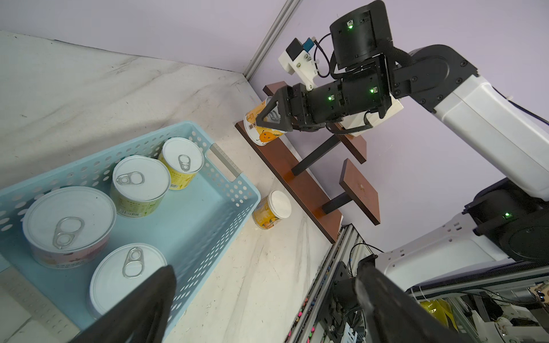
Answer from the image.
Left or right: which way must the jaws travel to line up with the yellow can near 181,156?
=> left
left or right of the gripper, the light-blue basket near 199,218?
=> left
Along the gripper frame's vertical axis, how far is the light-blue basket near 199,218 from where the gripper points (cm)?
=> down 16.5 cm
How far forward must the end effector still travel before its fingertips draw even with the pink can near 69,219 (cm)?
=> 10.8 cm
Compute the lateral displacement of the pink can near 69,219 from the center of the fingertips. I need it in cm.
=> left 22.7 cm
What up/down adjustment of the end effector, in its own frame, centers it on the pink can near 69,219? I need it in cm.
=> down 5.8 cm
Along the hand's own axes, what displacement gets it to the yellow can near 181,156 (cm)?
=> left 16.2 cm, down 5.4 cm, forward 26.6 cm
